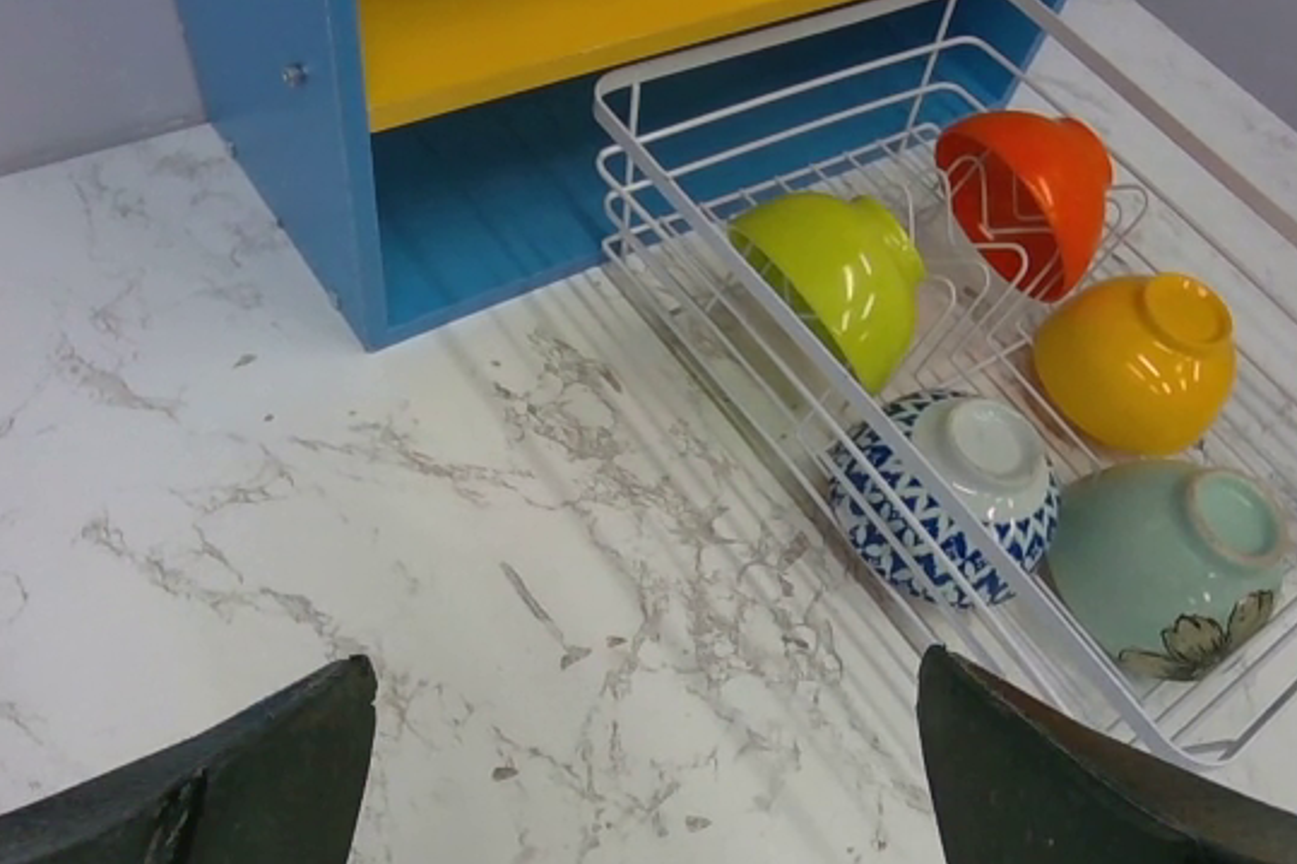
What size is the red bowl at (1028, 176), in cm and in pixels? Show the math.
Real size ≈ 9.4 cm
Edge pixels: (1006, 277), (1031, 115)
Size in pixels = √((1031 − 1006)² + (277 − 115)²) = 164 px
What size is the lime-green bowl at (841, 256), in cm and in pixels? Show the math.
Real size ≈ 8.9 cm
Edge pixels: (782, 196), (910, 336)
Size in pixels = √((910 − 782)² + (336 − 196)²) = 190 px
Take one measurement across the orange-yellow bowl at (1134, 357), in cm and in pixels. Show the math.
Real size ≈ 10.4 cm
Edge pixels: (1035, 364), (1235, 364)
Size in pixels = 1235 − 1035 = 200 px
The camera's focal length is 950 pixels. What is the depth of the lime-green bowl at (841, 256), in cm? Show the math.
Depth = focal length × real size ÷ size in pixels = 950 × 8.9 ÷ 190 = 44.5 cm
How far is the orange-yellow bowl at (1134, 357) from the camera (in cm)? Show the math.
Depth = focal length × real size ÷ size in pixels = 950 × 10.4 ÷ 200 = 49.4 cm
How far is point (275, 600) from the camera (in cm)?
42.0
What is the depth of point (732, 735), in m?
0.428
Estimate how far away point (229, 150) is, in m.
0.537
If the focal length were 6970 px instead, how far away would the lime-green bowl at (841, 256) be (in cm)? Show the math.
Depth = focal length × real size ÷ size in pixels = 6970 × 8.9 ÷ 190 = 326.5 cm
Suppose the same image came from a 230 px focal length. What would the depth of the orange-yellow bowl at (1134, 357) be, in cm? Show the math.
Depth = focal length × real size ÷ size in pixels = 230 × 10.4 ÷ 200 = 12.0 cm
